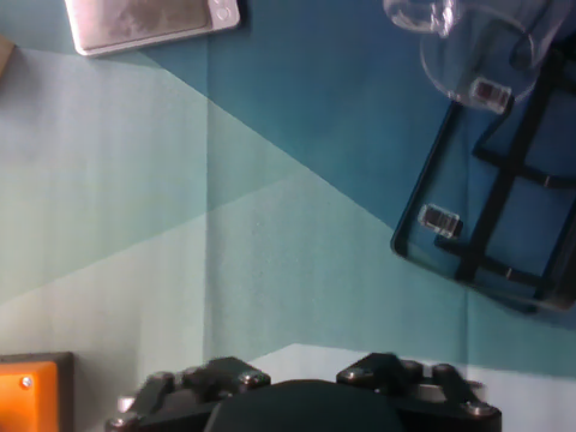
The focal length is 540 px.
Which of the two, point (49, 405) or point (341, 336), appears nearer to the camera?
point (49, 405)

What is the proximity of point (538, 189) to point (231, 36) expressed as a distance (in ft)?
0.888

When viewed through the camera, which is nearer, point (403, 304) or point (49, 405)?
point (49, 405)

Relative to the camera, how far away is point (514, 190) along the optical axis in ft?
1.385

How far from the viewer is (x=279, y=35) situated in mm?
428

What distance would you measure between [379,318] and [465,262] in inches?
3.15

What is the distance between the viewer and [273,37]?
0.428 m

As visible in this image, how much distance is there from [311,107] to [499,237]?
18.0 centimetres

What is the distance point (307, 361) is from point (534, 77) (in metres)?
0.277

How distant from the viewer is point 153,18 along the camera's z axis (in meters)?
0.415

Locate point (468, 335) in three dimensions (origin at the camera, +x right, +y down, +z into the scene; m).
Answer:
(0.142, 0.094, 0.421)

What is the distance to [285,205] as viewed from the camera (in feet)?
1.394

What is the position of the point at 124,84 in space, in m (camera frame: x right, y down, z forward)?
(-0.127, -0.102, 0.428)

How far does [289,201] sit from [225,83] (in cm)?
10.5

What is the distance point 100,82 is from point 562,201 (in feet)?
1.228

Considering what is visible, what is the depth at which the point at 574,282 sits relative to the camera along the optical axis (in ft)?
0.867

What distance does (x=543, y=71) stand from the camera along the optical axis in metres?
0.418

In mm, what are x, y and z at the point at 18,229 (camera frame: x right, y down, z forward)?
(-205, 10, 426)

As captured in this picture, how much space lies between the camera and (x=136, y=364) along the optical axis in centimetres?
42.2

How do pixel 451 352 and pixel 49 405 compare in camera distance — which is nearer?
pixel 49 405

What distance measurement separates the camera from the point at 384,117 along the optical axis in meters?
0.425
